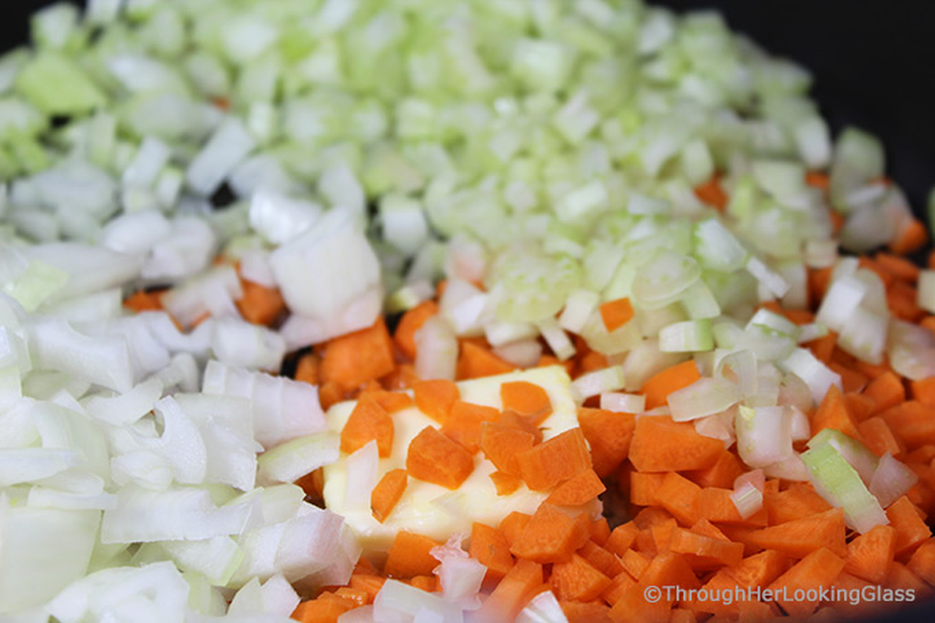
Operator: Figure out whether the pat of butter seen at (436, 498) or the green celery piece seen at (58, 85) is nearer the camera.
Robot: the pat of butter
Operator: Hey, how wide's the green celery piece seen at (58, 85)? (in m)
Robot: 0.011 m
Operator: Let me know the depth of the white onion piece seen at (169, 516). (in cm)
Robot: 17.9 cm
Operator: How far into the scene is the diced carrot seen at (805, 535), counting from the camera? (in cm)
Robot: 17.8 cm
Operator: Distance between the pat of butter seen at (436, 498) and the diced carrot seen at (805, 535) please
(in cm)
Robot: 5.2 cm
